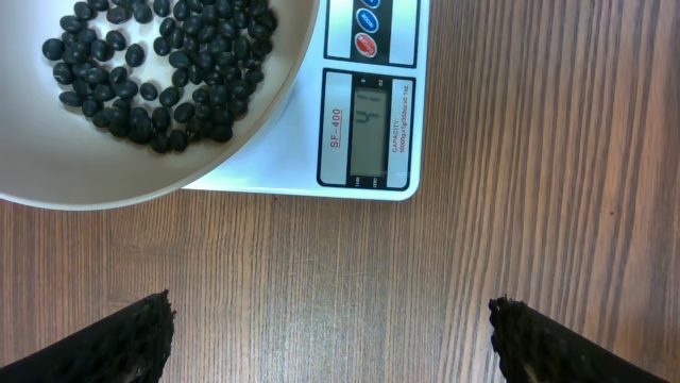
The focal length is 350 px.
<question>Based on this wrist cam shot, is the white bowl located at (x=71, y=169) left of where the TCP is now?</question>
<answer>Yes</answer>
<question>Based on this wrist cam shot, is the display located at (x=367, y=166) left of where the TCP is now?</question>
<answer>No</answer>
<question>How much reach is still needed along the approach axis to get level with the display located at (x=367, y=166)?</question>
<answer>Roughly 11.8 centimetres</answer>
<question>how much do we translate the arm in the plane at right angles to the fingers to target the scale located at (x=336, y=149)</question>
<answer>0.2 centimetres left, 0.6 centimetres up</answer>
<question>Tool tip moves 10 centimetres along its heading. Still short of the white bowl located at (x=71, y=169) afterwards?</question>
<answer>No</answer>
